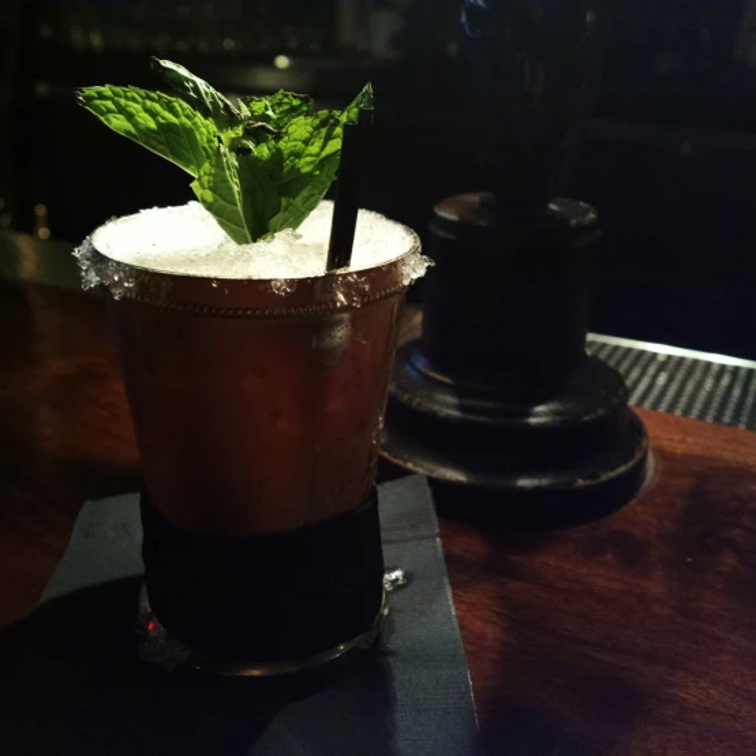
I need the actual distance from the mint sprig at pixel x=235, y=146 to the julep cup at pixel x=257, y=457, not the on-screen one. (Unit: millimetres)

78 mm

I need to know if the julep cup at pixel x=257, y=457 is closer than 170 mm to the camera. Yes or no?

no

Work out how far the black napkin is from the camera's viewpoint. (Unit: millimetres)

317 mm

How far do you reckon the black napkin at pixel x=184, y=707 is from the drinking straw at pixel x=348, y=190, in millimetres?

136 mm

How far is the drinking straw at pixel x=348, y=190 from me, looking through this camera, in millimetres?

294 mm

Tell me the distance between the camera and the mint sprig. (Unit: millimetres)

313 mm

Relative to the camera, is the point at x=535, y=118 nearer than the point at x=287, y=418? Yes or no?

no

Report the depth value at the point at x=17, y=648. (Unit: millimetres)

334 mm

